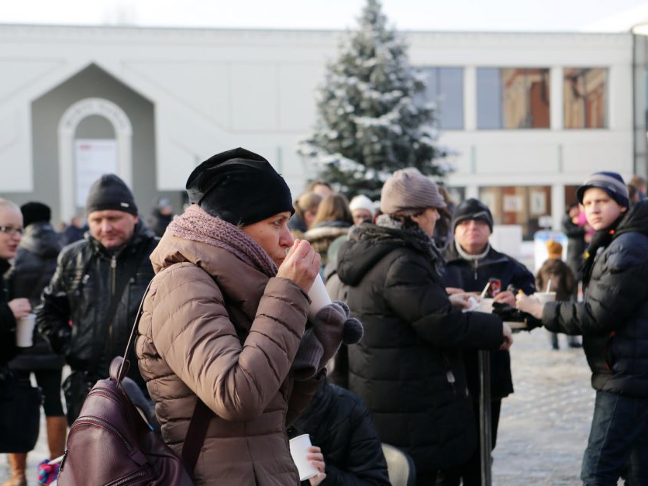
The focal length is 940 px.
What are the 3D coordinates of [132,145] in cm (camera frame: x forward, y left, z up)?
(3729, 761, 387)

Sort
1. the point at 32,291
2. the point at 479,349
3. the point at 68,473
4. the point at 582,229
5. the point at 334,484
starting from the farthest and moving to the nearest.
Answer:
the point at 582,229 → the point at 32,291 → the point at 479,349 → the point at 334,484 → the point at 68,473

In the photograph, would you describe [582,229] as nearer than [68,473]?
No

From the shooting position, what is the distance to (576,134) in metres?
40.6

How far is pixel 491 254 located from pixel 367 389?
1706 millimetres

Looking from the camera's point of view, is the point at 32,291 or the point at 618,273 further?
the point at 32,291

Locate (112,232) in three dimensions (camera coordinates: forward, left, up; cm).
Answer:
(468, 106, 5)

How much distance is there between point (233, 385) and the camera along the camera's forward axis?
219 cm

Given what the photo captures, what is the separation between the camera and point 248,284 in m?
2.38

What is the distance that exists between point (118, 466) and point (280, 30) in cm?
3690

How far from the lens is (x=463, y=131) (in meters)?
39.8

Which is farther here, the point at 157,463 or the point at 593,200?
the point at 593,200

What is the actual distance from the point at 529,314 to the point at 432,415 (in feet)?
2.96

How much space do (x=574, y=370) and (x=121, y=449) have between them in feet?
30.7

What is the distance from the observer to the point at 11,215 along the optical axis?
4.99 m

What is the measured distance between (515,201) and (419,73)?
43.6ft

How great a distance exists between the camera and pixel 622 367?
472 centimetres

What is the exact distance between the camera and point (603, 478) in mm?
4795

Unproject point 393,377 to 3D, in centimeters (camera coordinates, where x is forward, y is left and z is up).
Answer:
(446, -33, -64)

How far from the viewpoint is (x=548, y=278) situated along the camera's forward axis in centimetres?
1082

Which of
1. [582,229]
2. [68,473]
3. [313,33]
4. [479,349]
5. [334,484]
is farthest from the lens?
[313,33]

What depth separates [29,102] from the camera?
35895 millimetres

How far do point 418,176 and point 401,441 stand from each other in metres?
1.28
